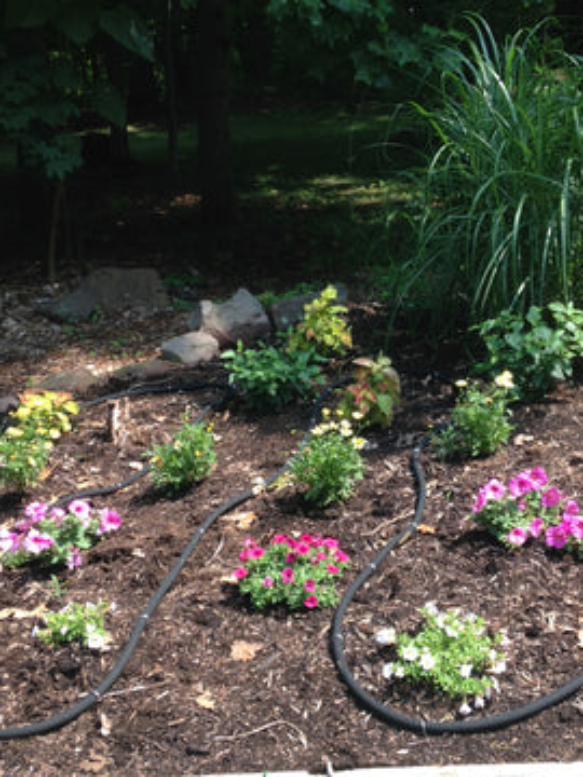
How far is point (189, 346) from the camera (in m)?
5.00
